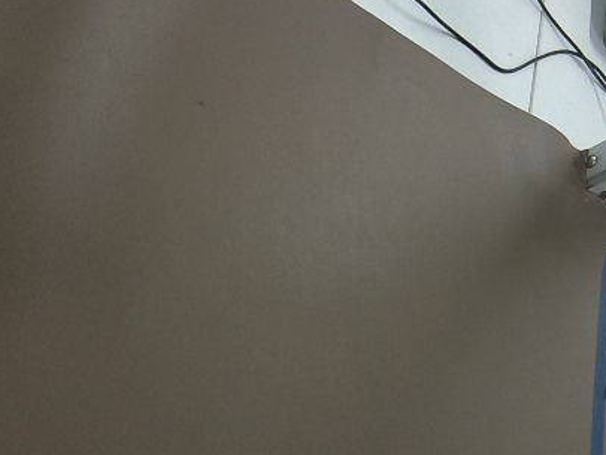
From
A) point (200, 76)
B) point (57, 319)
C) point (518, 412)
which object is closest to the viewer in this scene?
point (57, 319)

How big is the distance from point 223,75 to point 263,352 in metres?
0.138

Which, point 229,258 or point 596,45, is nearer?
point 229,258

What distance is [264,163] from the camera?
341 mm

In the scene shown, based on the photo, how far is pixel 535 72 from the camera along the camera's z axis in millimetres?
652

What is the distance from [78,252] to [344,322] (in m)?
0.124

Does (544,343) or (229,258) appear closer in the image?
(229,258)

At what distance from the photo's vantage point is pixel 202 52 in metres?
0.345

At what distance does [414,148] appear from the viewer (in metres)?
0.392

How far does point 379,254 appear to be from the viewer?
355mm

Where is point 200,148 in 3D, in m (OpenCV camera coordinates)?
(-0.047, -0.037, 0.326)

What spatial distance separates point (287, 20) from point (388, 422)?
217 mm

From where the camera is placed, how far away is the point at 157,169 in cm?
31.2

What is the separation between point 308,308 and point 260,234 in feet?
0.134

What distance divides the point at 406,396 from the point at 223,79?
0.179 metres

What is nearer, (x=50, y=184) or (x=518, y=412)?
(x=50, y=184)

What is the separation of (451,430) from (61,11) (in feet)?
0.876

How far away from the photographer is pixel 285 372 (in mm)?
307

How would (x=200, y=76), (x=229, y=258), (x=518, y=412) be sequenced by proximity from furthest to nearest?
(x=518, y=412)
(x=200, y=76)
(x=229, y=258)

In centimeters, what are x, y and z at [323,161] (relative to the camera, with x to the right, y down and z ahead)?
(1.0, -3.4, 35.8)

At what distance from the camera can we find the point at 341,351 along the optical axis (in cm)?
32.4

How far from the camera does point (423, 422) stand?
33.2 centimetres

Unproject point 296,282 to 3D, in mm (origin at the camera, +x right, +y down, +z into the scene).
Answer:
(-3, 26, 326)
